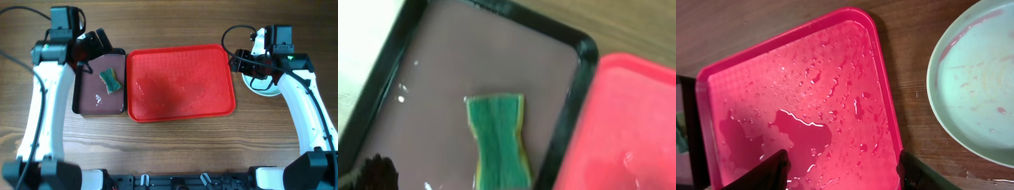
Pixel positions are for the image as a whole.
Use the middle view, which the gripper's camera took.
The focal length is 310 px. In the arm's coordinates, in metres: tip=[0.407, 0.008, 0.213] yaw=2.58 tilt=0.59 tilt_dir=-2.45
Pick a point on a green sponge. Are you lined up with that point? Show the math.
Green sponge: at (499, 142)
Spot straight below the gripper: (506, 122)
Offset right in the image ≈ -0.006 m
Offset up in the image ≈ -0.018 m
Image right, in the arm's axes = (cos(yaw), sin(yaw)) = (cos(2.58), sin(2.58)) = (-0.846, 0.533)
Image up, in the arm's axes = (-sin(yaw), cos(yaw)) = (-0.533, -0.846)
Move = offset right × image right + offset up × image up = -0.006 × (-0.846, 0.533) + (-0.018) × (-0.533, -0.846) = (0.015, 0.012) m
New position = tip + move = (0.407, 0.008) + (0.015, 0.012) = (0.422, 0.020) m
Length of the move = √(0.015² + 0.012²) = 0.019 m
Lined up (within 0.02 m)? 0.019 < 0.02, so yes
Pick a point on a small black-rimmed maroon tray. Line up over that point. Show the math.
Small black-rimmed maroon tray: at (437, 45)
Spot straight below the gripper: (506, 122)
Offset right in the image ≈ -0.069 m
Offset up in the image ≈ 0.075 m
Image right, in the arm's axes = (cos(yaw), sin(yaw)) = (cos(2.58), sin(2.58)) = (-0.846, 0.533)
Image up, in the arm's axes = (-sin(yaw), cos(yaw)) = (-0.533, -0.846)
Move = offset right × image right + offset up × image up = -0.069 × (-0.846, 0.533) + 0.075 × (-0.533, -0.846) = (0.018, -0.100) m
New position = tip + move = (0.407, 0.008) + (0.018, -0.100) = (0.425, -0.092) m
Length of the move = √(0.018² + (-0.100)²) = 0.102 m
Lined up before moving (within 0.02 m)? 0.102 ≥ 0.02, so no
